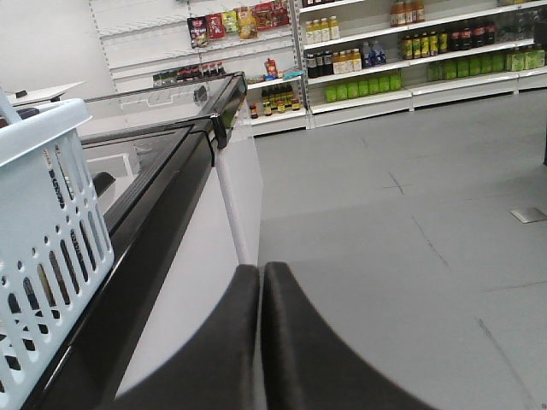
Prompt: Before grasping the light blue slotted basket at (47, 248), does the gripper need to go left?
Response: yes

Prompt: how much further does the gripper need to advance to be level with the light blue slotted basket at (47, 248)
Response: Close to 14 centimetres.

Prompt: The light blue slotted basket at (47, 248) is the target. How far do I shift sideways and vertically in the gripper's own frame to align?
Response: It's 14 centimetres left and 7 centimetres down in the gripper's frame.

